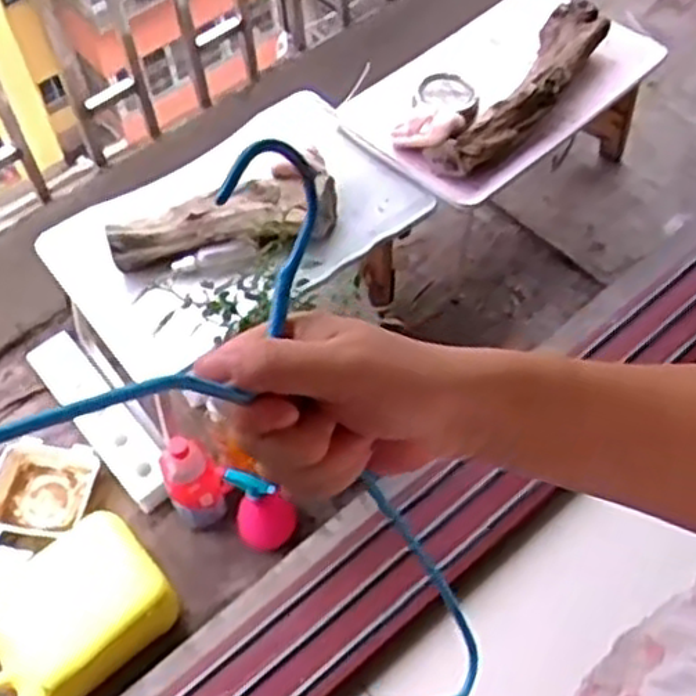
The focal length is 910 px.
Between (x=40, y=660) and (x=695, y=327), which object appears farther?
(x=695, y=327)

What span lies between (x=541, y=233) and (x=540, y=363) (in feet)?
4.977

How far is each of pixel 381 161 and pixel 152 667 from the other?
87.4 centimetres

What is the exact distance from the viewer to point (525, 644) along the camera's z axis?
1577mm

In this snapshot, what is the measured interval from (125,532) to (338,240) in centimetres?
57.9

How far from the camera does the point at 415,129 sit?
60.55 inches

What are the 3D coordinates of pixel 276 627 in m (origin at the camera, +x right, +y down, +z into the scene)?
(-0.103, 0.401, 1.326)

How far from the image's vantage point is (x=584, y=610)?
1568 millimetres

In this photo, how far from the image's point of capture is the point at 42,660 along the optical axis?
1.311 metres

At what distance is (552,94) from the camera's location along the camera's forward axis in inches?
62.81

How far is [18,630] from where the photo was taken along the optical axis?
1.378m

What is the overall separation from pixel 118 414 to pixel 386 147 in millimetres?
653

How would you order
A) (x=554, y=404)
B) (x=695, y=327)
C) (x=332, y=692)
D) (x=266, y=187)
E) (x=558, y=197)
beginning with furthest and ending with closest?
(x=558, y=197)
(x=695, y=327)
(x=266, y=187)
(x=332, y=692)
(x=554, y=404)

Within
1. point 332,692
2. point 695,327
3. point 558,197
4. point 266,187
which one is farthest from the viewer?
point 558,197

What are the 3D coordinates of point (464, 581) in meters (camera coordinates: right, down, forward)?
(0.190, 0.382, 1.512)

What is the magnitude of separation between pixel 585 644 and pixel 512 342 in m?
0.533

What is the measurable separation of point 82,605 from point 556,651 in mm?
797

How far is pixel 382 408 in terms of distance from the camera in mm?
365

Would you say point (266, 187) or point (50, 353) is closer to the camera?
point (266, 187)

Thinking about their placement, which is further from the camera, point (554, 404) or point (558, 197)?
point (558, 197)

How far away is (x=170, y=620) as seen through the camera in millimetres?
1370

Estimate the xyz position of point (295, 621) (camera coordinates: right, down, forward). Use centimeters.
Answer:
(-7.6, 39.4, 132.9)

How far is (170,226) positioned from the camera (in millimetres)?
1479
